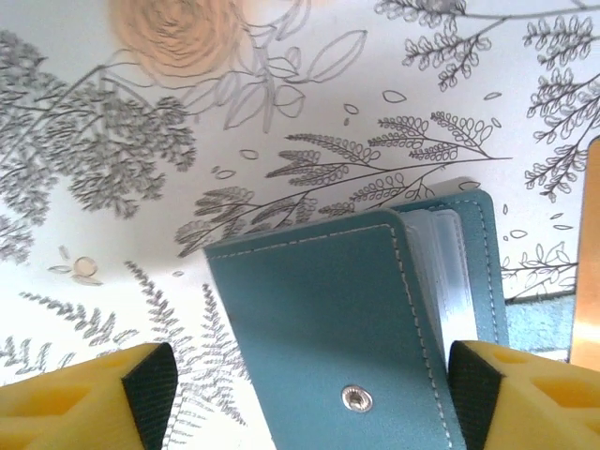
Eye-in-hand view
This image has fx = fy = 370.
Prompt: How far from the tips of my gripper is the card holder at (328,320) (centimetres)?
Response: 1.1 centimetres

